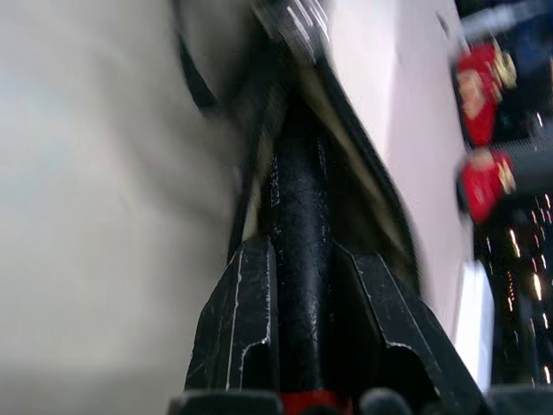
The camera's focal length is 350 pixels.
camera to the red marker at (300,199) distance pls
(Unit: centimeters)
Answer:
~9.7 centimeters.
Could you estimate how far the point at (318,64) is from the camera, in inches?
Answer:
~4.0 inches.
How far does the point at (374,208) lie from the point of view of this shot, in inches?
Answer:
~4.4 inches.
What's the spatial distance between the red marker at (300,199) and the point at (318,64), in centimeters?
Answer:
~4.0 centimeters.
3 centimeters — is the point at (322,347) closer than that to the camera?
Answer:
No.
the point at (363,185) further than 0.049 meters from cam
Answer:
Yes.
